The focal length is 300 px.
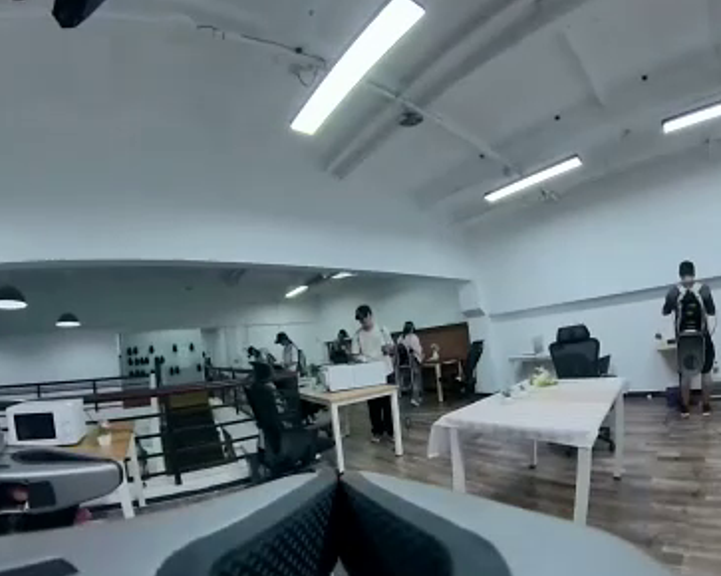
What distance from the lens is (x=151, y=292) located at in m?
4.508

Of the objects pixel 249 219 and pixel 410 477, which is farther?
pixel 249 219

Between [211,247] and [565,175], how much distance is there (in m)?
4.698

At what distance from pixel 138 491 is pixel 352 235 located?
367.2 centimetres

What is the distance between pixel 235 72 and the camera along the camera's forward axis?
2.379m

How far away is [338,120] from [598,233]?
390.1 centimetres

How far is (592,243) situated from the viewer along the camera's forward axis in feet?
12.748

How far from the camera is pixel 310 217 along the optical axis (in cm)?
362.3

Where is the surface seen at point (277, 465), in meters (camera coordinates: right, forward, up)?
(-0.637, 2.003, -1.368)

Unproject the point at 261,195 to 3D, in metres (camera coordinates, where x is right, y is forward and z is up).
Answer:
(-1.115, 3.268, 1.073)

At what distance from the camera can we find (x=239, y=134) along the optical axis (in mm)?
3153

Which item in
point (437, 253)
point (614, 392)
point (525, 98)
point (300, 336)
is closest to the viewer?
point (614, 392)

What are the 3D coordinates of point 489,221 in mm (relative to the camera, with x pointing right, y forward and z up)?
(2330, 5235, 1229)

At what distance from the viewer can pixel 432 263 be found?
4813 millimetres

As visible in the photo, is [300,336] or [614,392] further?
[300,336]

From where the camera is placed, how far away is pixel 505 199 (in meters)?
4.745

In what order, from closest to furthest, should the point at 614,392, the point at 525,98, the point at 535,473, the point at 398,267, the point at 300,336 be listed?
the point at 614,392 → the point at 535,473 → the point at 525,98 → the point at 398,267 → the point at 300,336

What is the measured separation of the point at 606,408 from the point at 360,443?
286.5 centimetres

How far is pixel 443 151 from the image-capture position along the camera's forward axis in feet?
12.620

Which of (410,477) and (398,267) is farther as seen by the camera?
(398,267)

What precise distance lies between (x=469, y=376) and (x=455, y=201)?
3.027 m

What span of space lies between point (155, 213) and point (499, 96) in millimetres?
3720

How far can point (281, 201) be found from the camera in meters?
3.413
